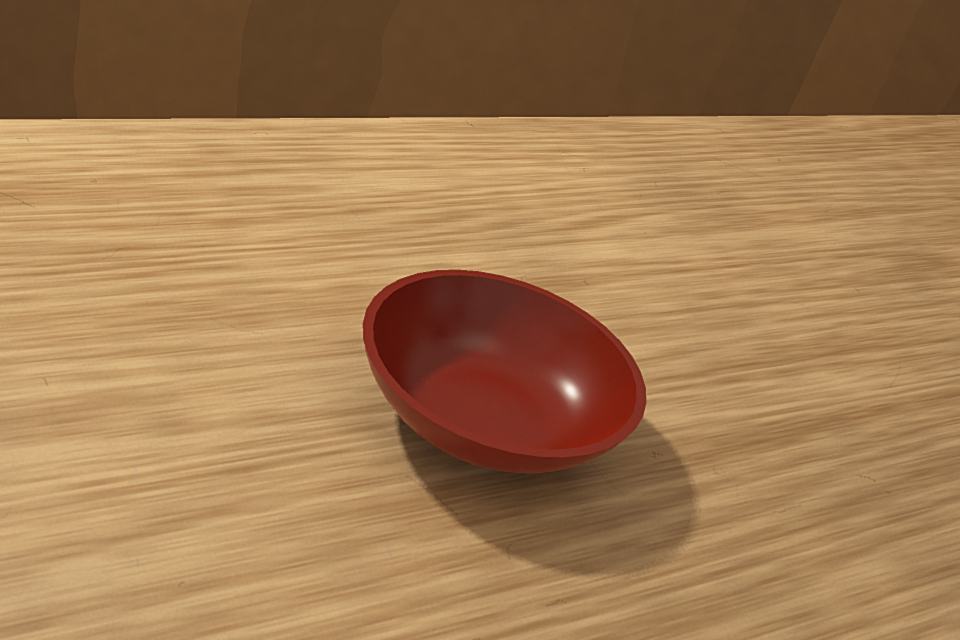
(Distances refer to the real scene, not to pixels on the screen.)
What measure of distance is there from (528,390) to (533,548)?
0.063 meters

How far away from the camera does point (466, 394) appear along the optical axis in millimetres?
388

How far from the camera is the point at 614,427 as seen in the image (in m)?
0.374

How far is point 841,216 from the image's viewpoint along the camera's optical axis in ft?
1.890

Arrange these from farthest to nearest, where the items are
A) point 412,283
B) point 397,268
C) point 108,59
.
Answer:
point 108,59
point 397,268
point 412,283

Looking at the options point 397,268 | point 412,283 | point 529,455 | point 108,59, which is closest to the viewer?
point 529,455

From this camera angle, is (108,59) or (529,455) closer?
(529,455)

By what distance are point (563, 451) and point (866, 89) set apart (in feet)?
2.223

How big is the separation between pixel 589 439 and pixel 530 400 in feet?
0.086

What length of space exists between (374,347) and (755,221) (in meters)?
0.241

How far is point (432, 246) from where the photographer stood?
18.05 inches

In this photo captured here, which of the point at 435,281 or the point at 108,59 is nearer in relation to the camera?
the point at 435,281

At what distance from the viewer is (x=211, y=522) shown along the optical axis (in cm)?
32.4

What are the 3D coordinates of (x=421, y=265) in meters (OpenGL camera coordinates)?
(-0.020, 0.019, -0.447)

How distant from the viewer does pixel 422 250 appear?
0.455 metres

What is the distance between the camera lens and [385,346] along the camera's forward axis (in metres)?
0.380

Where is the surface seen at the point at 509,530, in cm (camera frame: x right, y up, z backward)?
(0.8, -5.6, -35.2)

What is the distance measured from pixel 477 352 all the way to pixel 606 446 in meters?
0.066

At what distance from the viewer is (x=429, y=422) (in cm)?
34.4

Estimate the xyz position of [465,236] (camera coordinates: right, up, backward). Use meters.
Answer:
(-0.005, 0.030, -0.470)

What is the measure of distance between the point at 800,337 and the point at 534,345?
123 mm

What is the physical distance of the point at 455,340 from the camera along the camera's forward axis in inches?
15.89
